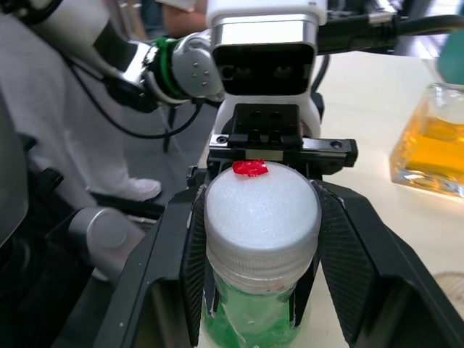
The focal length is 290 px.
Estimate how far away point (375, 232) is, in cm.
6.5
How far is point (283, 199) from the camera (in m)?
0.091
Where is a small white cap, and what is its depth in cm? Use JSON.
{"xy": [263, 219], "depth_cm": 8.5}
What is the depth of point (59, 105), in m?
0.758
